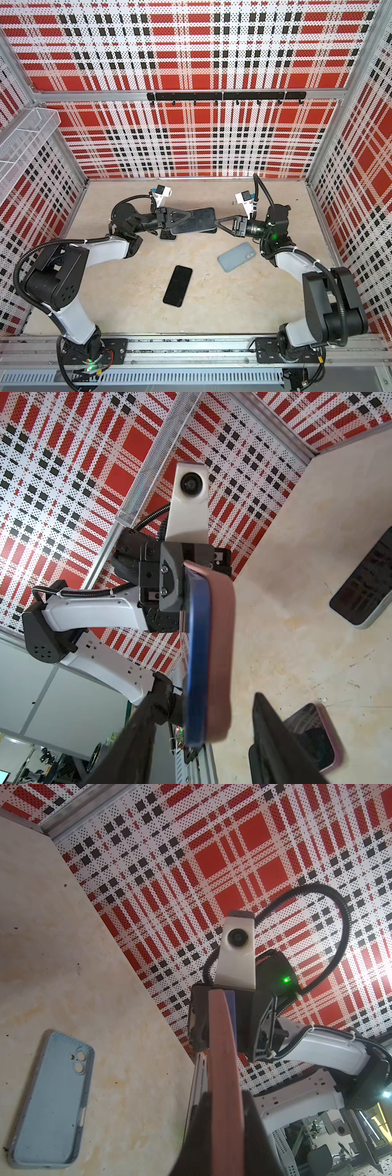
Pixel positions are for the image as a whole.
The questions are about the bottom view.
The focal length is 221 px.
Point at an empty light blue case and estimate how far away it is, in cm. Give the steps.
Location: (53, 1099)
Edges: (23, 1095), (83, 1116)
Apparent size = sqrt((83 - 23)^2 + (1116 - 1095)^2) = 64 px
True size ≈ 7.8 cm
Distance from the camera = focal length * true size / apparent size = 221 * 7.8 / 64 = 26.9 cm
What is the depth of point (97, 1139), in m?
0.308
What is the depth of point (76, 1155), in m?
0.269
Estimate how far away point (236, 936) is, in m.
0.234
